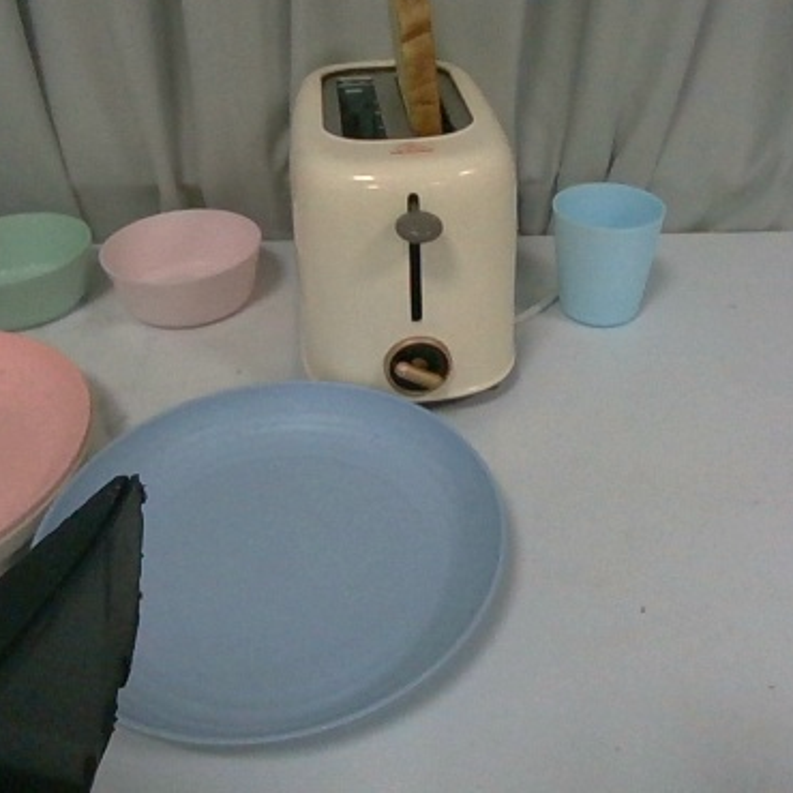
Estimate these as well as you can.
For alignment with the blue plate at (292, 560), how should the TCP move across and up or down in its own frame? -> 6 cm to the left / 26 cm down
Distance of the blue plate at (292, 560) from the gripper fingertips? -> 35 cm
